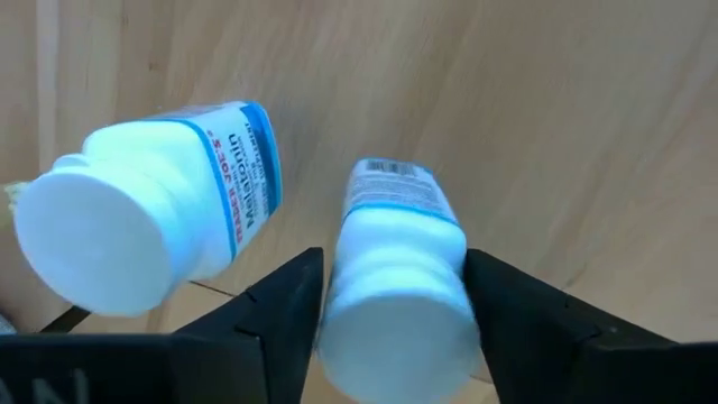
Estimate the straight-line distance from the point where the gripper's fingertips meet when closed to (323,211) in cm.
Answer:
6.8

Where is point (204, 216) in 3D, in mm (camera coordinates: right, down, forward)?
(-44, 3, 101)

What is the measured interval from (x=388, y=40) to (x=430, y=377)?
118 millimetres

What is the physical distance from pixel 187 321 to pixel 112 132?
0.20m

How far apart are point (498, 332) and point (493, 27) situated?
11.0 cm

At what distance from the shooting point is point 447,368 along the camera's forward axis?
0.294 feet

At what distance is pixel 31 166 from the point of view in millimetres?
229

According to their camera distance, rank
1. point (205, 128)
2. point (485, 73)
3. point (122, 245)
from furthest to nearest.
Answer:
point (485, 73), point (205, 128), point (122, 245)

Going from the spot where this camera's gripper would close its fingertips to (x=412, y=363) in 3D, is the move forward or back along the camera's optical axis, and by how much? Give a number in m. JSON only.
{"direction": "back", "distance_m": 0.020}

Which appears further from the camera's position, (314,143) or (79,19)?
(79,19)

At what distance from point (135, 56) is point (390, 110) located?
0.15 m

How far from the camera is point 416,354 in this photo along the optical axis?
0.290 feet

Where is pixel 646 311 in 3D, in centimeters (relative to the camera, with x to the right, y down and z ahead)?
(17.6, 6.5, 22.2)

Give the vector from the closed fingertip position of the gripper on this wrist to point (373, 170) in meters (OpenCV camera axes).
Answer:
(-0.006, -0.033, 0.028)

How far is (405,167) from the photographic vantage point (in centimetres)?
14.2

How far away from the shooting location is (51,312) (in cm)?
27.6

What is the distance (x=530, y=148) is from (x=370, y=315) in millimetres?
106

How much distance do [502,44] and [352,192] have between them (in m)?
0.08

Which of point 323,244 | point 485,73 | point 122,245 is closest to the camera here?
point 122,245

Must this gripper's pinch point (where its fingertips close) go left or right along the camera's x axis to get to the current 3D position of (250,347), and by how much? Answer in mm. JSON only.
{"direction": "left", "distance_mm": 27}

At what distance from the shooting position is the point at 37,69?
0.670 ft

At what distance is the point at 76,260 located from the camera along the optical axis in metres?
0.09

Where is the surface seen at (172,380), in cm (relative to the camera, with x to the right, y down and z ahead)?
(-2.0, 1.8, 3.7)

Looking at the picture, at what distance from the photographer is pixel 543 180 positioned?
154mm

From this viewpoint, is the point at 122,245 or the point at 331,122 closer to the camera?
the point at 122,245

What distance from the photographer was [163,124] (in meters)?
0.10
